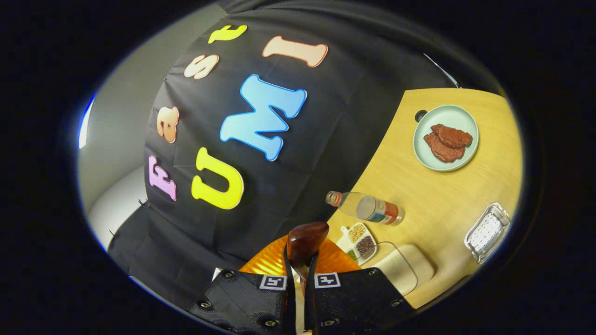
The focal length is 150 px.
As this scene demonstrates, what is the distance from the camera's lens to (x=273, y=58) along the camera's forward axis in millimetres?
481

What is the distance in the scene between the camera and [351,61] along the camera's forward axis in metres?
0.459

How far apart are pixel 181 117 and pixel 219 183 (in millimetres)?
480

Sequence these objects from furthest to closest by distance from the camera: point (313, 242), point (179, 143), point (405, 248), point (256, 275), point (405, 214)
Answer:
point (179, 143) > point (405, 214) > point (405, 248) > point (313, 242) > point (256, 275)

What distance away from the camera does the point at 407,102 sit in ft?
1.343

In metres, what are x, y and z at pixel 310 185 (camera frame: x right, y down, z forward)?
(0.048, 0.082, 0.678)

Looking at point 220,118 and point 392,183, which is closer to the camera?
point 392,183

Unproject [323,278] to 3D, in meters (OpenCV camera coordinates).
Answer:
(0.013, 0.069, 0.062)

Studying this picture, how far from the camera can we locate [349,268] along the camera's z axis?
0.249 ft

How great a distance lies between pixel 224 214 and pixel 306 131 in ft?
2.138

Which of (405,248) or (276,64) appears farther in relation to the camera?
(276,64)

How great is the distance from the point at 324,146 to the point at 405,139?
1.084 ft

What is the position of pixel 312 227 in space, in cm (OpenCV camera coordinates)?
(0.8, 4.3, 9.2)

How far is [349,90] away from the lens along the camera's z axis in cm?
51.8

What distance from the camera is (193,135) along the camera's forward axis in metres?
0.606

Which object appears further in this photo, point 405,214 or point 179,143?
point 179,143

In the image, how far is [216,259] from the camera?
68.7cm

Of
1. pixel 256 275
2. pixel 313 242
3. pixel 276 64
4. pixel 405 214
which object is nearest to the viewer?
pixel 256 275

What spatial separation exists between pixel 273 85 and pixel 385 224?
0.685m

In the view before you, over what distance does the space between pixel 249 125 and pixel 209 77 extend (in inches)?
16.02

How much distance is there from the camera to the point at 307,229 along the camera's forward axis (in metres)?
0.091

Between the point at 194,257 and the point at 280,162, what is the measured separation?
954mm

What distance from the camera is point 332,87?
20.55 inches
